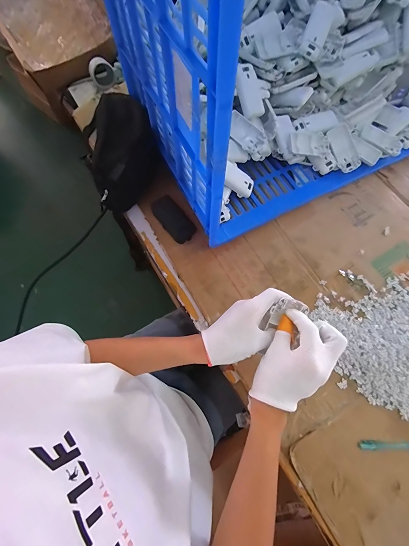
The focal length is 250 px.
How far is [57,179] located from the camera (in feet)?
5.28

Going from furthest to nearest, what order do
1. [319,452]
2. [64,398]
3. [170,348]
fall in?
[319,452], [170,348], [64,398]

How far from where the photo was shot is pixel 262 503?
30.3cm

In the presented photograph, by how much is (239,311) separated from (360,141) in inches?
19.03

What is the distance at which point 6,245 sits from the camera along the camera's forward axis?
5.643 ft

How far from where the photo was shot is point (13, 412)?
23.2 centimetres

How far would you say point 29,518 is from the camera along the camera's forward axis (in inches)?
7.45

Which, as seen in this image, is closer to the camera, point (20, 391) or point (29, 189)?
point (20, 391)

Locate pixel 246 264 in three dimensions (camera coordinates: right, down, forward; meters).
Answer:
(0.085, -0.018, 0.519)

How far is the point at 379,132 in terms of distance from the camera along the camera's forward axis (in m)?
0.56

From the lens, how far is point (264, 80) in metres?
0.52

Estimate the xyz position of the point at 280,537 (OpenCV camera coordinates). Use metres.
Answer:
(0.168, 0.583, 0.561)

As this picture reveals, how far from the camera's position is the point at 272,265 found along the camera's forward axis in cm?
51.6

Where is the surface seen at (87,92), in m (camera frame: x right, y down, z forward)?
(-0.324, -0.497, 0.702)

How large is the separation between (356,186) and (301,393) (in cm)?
49.3

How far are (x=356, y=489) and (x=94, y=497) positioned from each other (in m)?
0.38

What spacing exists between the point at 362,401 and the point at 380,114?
23.76 inches

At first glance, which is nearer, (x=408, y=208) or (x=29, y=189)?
(x=408, y=208)

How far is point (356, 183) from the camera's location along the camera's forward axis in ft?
1.91

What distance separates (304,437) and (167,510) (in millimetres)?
234

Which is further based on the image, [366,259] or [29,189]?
[29,189]

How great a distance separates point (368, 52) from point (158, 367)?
0.72 m

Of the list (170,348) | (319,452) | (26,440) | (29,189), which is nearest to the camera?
(26,440)
